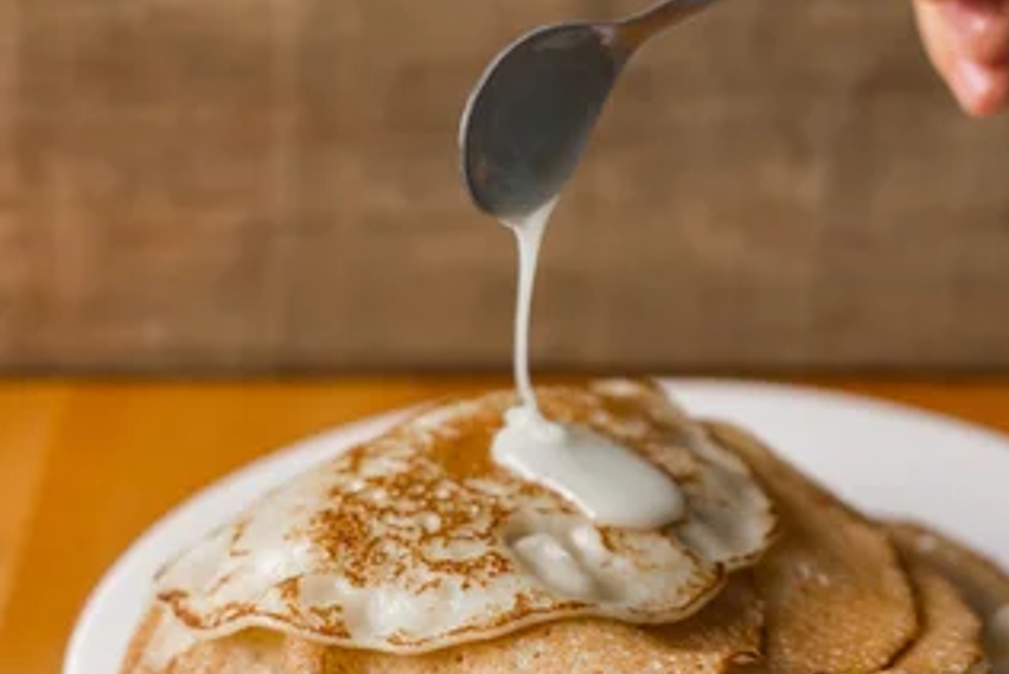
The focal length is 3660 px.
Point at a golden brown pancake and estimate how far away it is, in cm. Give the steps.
Location: (474, 531)
Opposite edges: (161, 576), (761, 493)
Span in pixels = √((761 − 161)² + (576 − 493)²) = 606 px
Physical span ≈ 10.5 cm
Depth = focal length × physical span ÷ span in pixels = 3660 × 10.5 ÷ 606 = 63.4 cm
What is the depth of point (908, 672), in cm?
62.1
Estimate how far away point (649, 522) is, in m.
0.634
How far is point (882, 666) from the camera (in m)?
0.625
